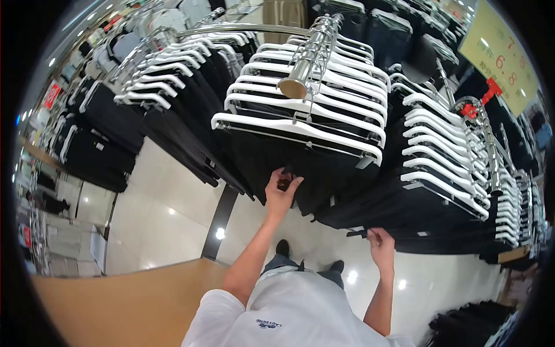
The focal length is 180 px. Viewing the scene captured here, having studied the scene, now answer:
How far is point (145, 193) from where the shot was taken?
153.3 centimetres

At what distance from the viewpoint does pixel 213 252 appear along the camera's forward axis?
1.355 m

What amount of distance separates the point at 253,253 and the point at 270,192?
165 millimetres

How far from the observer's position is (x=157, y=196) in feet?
4.922

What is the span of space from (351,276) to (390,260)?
9.959 feet

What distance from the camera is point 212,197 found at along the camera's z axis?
4.763 ft

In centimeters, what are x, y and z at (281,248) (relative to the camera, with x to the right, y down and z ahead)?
(-2.9, 54.4, 135.6)

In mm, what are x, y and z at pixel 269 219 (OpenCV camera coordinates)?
(-40, 100, 454)

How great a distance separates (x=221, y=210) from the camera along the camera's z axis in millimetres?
1439

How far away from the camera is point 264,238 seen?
0.444 m

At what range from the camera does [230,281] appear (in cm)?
38.4

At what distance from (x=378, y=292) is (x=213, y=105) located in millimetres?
772

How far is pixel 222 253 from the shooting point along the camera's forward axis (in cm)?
136.0

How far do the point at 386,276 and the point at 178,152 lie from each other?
99.3 cm

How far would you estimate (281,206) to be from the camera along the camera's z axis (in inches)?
17.72

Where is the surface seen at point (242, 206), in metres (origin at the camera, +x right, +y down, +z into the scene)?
(-0.356, 0.216, 1.443)
